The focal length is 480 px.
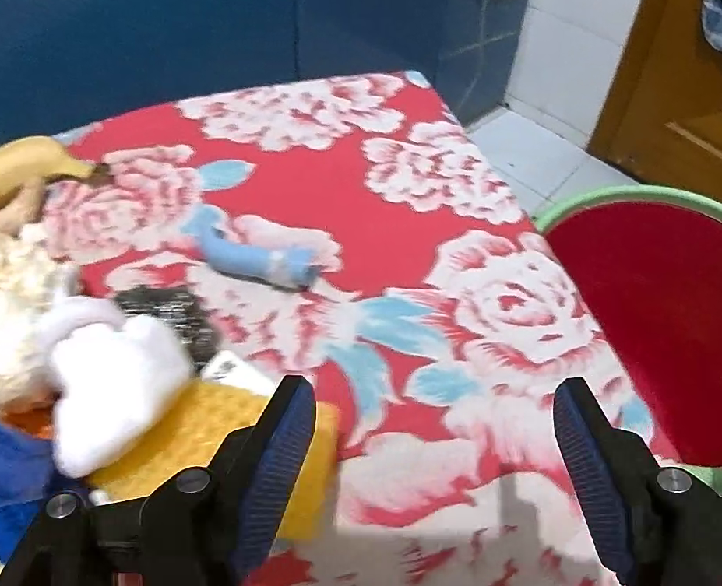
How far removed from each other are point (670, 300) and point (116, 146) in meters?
0.492

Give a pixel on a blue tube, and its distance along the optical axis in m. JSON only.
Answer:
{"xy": [258, 262], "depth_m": 0.236}

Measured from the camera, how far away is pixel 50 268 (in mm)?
209

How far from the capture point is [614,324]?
436 mm

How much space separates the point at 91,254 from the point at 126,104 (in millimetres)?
373

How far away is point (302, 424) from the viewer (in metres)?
0.111

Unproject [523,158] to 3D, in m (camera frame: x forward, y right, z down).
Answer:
(1.197, 0.430, -0.361)

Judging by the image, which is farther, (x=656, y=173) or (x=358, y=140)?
(x=656, y=173)

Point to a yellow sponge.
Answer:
(215,429)

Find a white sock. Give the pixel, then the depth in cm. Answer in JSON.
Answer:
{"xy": [110, 391], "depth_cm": 13.8}

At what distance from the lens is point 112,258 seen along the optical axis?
256mm

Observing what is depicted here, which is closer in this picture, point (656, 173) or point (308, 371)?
point (308, 371)

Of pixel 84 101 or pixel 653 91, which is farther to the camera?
pixel 653 91

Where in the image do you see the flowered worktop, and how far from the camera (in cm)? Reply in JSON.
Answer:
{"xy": [449, 227], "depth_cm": 27.4}

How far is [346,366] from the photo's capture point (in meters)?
0.219

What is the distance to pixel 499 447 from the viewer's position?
19.5cm

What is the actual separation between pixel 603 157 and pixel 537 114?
239 mm

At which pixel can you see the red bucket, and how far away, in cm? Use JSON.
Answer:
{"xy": [691, 321], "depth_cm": 37.0}

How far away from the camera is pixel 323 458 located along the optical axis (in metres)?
0.163

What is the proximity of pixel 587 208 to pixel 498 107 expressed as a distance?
3.721 feet

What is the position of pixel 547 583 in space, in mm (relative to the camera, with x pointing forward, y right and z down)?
(157, 69, 119)

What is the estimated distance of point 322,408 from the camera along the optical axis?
173 mm
